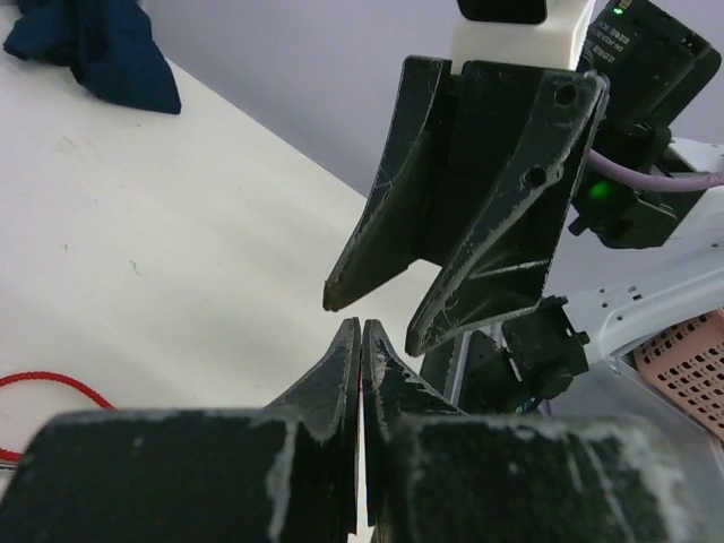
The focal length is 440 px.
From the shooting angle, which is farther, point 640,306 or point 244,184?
point 244,184

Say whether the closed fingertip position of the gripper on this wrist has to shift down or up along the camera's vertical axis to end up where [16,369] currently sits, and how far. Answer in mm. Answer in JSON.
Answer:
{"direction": "down", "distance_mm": 51}

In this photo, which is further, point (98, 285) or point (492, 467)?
point (98, 285)

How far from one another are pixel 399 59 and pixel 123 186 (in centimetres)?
42.1

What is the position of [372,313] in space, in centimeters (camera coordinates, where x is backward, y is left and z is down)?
(-54.4, -0.4, 5.3)

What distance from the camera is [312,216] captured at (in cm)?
61.3

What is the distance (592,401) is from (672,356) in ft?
0.596

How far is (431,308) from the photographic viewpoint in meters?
0.159

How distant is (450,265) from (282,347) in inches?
12.27

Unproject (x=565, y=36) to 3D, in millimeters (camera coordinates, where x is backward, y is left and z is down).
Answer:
(-184, -82, -98)

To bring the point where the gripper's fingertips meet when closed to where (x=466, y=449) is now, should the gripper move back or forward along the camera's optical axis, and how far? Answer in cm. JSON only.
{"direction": "back", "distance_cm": 11.7}

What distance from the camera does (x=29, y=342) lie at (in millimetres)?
327

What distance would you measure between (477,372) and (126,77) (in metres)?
0.553

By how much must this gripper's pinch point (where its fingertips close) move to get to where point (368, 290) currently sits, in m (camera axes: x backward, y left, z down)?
(-0.049, -0.002, -0.010)

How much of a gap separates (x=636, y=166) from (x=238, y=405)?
1.132 ft

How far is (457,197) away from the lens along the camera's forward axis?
0.711ft

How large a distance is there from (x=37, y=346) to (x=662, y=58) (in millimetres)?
443

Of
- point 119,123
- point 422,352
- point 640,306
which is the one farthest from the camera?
point 119,123

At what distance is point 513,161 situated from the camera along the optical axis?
173mm

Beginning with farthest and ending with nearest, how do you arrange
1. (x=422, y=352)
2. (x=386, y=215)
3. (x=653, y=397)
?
(x=653, y=397), (x=386, y=215), (x=422, y=352)

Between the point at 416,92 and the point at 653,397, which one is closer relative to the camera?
the point at 416,92

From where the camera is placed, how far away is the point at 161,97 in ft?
1.890

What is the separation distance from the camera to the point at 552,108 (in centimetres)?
16.9

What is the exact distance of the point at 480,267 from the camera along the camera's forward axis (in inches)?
6.87

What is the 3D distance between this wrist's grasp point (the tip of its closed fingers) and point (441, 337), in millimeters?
37

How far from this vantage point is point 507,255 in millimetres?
192

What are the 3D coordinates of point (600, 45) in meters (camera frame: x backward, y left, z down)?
(-0.228, -0.121, -0.118)
